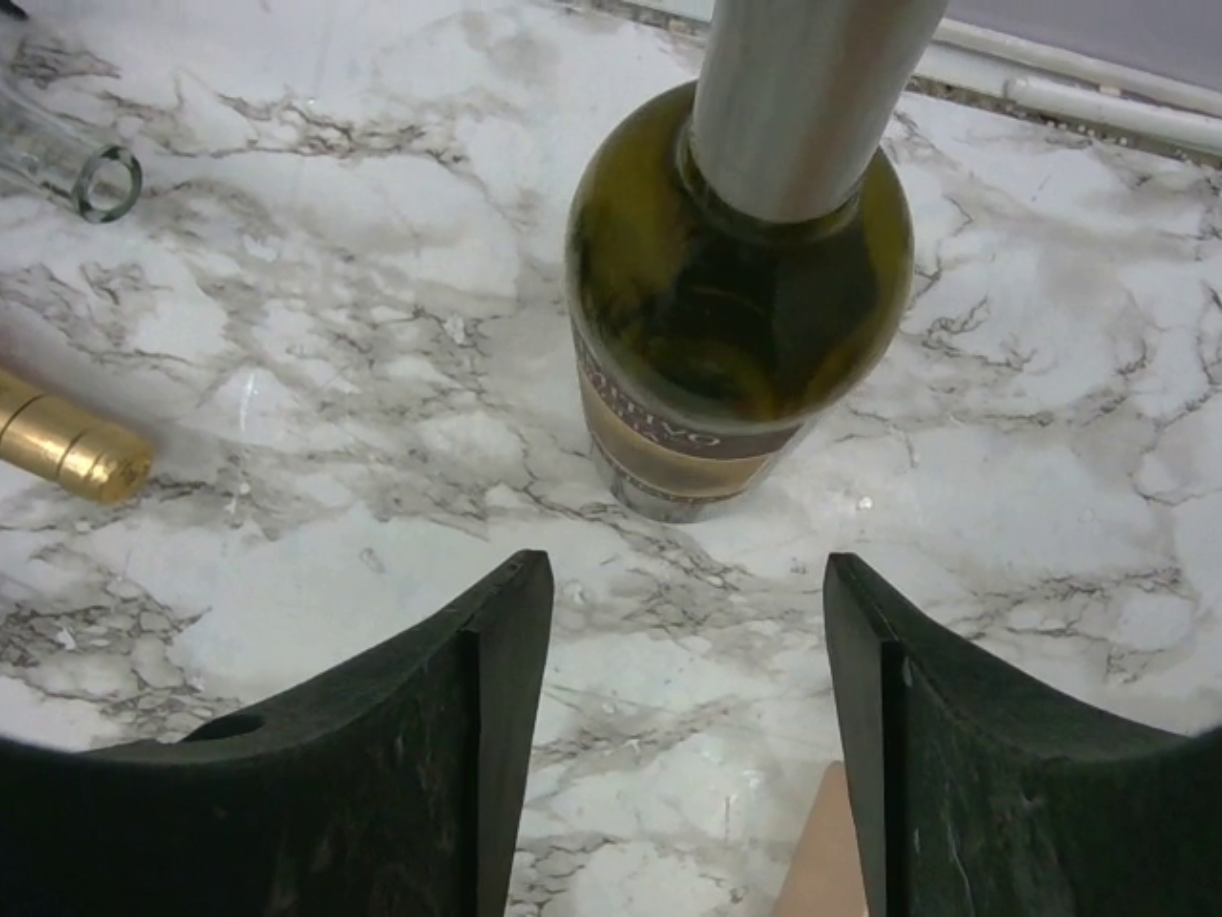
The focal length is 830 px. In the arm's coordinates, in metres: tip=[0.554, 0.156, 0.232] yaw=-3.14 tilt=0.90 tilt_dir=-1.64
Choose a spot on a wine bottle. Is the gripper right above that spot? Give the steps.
Wine bottle: at (741, 224)
Going straight down, the gripper lands at: (667, 517)
Offset right in the picture: about 0.008 m
Offset up in the picture: about 0.058 m
Picture right, in the arm's axes = (cos(yaw), sin(yaw)) = (cos(-3.14), sin(-3.14)) = (-1.000, -0.002)
Picture up, in the arm's axes = (-sin(yaw), cos(yaw)) = (0.002, -1.000)
Move = offset right * picture right + offset up * picture up = 0.008 * (-1.000, -0.002) + 0.058 * (0.002, -1.000) = (-0.008, -0.058) m
New position = tip + move = (0.554, 0.156) + (-0.008, -0.058) = (0.546, 0.098) m
Length of the move = sqrt((-0.008)^2 + (-0.058)^2) = 0.059 m
Lined up (within 0.02 m)? 0.059 >= 0.02, so no
